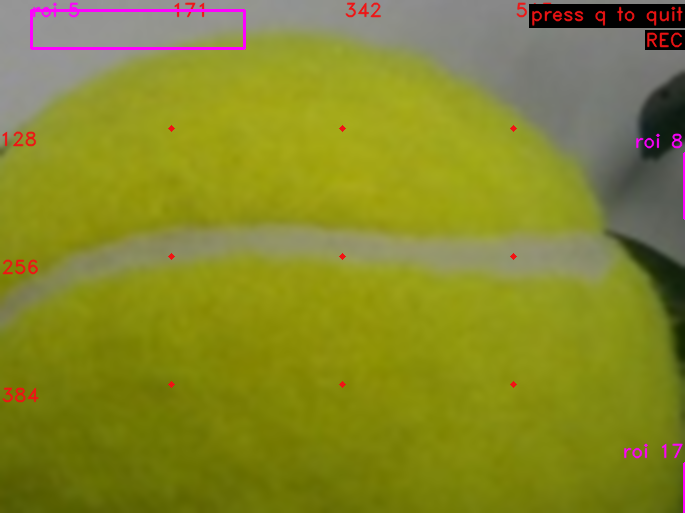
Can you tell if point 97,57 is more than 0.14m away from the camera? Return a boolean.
true
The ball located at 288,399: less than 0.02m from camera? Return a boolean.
false
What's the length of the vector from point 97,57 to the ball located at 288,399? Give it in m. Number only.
0.221
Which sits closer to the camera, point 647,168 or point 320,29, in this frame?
point 320,29
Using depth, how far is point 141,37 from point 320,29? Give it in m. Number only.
0.065
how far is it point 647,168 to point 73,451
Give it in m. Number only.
0.322
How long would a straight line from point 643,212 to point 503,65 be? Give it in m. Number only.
0.071
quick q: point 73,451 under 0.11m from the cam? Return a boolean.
true
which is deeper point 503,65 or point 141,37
point 503,65
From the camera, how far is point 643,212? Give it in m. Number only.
0.331
